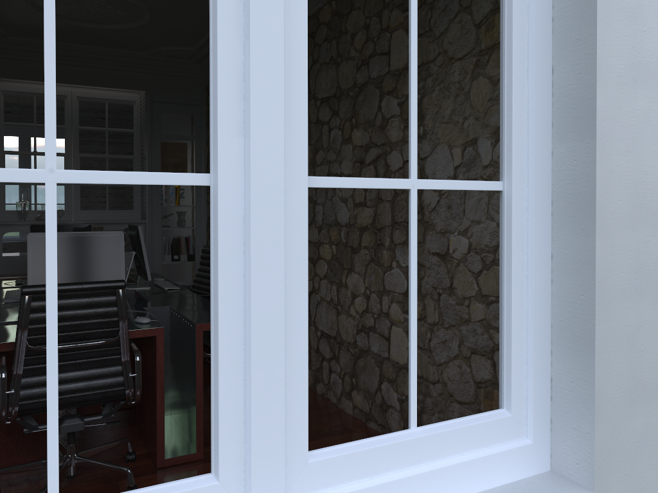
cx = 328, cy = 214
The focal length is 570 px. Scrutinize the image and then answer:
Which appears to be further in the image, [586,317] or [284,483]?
[586,317]

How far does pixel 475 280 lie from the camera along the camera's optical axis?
267 cm

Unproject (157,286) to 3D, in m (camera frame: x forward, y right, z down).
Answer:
(4.43, -1.33, 0.56)

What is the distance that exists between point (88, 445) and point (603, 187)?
3007mm

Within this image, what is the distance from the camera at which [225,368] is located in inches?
41.7

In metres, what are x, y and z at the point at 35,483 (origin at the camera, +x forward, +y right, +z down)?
(2.78, -1.44, 1.32)

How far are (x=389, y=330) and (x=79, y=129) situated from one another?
4727 mm

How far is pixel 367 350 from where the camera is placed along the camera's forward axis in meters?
3.53

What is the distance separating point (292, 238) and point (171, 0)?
401 cm

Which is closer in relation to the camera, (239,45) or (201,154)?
(239,45)

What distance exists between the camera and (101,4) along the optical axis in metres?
4.59

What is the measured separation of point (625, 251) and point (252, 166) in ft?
4.27

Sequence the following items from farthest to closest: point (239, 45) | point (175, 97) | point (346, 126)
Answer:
1. point (175, 97)
2. point (346, 126)
3. point (239, 45)

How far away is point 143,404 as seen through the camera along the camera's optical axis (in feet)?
10.7

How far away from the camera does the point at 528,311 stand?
55.6 inches

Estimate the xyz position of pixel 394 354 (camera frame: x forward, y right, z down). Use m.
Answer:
(3.27, 0.37, 0.80)

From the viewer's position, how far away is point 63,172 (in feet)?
3.11

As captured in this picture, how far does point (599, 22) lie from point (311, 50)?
2.74 meters

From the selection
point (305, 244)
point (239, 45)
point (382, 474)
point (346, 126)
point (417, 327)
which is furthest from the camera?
point (346, 126)

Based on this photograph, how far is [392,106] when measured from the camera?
128 inches

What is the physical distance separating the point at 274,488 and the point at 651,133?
157 centimetres

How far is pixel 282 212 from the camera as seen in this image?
109 centimetres

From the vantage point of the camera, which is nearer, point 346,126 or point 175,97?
point 346,126
